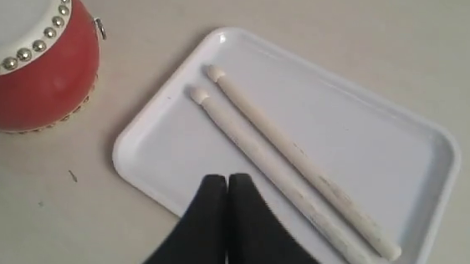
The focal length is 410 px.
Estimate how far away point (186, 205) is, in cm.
34.3
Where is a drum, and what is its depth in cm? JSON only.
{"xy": [28, 42], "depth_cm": 30.7}
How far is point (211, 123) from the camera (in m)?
0.39
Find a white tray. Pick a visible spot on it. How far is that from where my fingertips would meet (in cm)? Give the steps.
Where the fingertips would meet: pixel (228, 207), depth ~ 12.0 cm
White tray: pixel (395, 160), depth ~ 36.7 cm
Forward = object depth - fingertip depth = 36.7 - 12.0 = 24.7 cm
Right of the fingertips ~ 15.0 cm
Down from the fingertips ~ 2.8 cm
Straight-line distance = sqrt(forward**2 + right**2 + down**2) = sqrt(24.7**2 + 15.0**2 + 2.8**2) = 29.0 cm
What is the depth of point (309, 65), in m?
0.42
